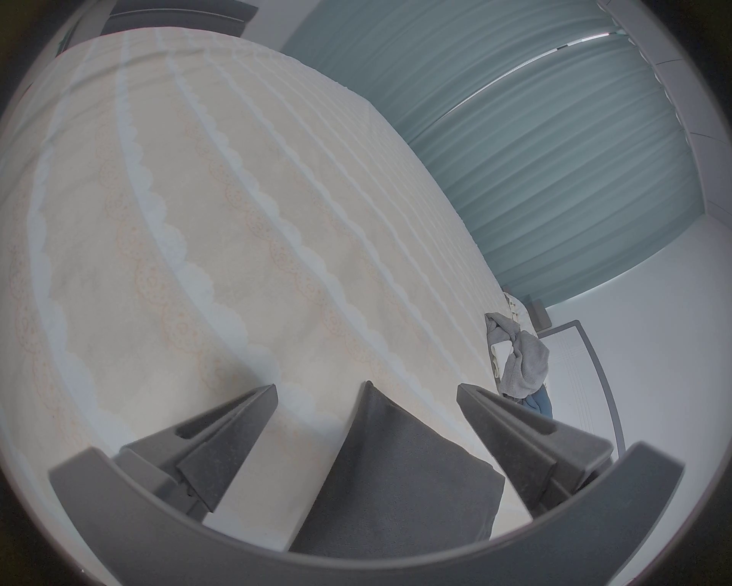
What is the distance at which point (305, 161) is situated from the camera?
0.195 m

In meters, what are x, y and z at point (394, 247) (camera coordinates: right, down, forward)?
(0.039, -0.059, 0.253)

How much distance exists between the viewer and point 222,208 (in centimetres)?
11.0

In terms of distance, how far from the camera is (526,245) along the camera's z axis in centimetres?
118.0

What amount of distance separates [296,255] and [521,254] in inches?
65.55

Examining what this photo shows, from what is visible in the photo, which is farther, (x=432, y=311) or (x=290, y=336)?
(x=432, y=311)

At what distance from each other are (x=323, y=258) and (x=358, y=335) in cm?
6.8

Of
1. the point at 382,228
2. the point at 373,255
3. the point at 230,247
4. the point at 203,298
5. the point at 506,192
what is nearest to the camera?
the point at 203,298

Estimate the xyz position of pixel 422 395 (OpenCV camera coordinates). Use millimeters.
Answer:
(58, 101, 178)

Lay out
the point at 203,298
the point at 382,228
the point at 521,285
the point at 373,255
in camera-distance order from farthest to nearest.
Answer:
the point at 521,285 > the point at 382,228 > the point at 373,255 > the point at 203,298

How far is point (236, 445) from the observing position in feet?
0.174

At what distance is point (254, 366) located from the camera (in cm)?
9.4

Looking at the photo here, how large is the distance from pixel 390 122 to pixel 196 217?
1582mm

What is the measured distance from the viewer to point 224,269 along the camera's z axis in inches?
3.96

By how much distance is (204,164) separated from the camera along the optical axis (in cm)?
10.8

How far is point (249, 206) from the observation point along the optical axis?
126 millimetres

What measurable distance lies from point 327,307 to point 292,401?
0.068 metres

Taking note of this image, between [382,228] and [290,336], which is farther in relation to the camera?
[382,228]

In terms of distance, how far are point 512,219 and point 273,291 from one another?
159.1cm

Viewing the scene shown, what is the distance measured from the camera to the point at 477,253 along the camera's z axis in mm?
911

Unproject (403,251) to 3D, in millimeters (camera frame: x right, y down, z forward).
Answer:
(55, -58, 269)

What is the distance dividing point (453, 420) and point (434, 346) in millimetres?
94

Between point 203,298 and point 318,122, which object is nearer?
point 203,298
